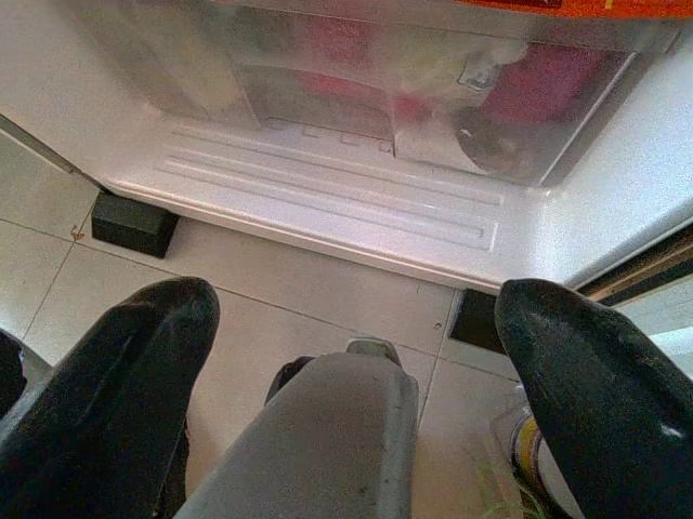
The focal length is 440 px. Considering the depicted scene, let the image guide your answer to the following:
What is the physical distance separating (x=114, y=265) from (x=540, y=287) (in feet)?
2.248

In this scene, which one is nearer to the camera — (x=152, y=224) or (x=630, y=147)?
(x=630, y=147)

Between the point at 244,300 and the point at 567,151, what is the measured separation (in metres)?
0.428

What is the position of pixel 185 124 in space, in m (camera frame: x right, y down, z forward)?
(-0.216, -0.176, 0.588)

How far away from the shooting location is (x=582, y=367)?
0.237 ft

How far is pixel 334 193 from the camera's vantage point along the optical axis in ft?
1.710

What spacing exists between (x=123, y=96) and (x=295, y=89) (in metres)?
0.254

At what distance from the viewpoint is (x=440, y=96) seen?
1.251 ft

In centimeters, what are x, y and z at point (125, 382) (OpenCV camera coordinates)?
(-3.3, 1.9, 6.4)

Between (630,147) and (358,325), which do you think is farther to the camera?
(358,325)

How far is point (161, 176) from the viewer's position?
579 millimetres

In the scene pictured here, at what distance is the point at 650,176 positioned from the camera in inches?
11.26

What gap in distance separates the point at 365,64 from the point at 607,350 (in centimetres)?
35.9

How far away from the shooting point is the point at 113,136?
0.569 meters

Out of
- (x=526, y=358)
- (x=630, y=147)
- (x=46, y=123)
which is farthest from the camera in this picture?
(x=46, y=123)

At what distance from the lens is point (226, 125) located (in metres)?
0.575

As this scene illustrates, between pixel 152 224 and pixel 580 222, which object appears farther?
pixel 152 224

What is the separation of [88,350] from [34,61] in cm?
53.0

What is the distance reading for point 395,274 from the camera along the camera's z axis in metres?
0.568

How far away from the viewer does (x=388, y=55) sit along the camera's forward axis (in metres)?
0.355

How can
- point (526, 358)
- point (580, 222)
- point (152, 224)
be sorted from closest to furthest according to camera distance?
point (526, 358) → point (580, 222) → point (152, 224)

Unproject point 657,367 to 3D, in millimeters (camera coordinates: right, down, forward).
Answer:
(45, 16, 63)

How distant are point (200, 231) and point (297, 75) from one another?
299 mm
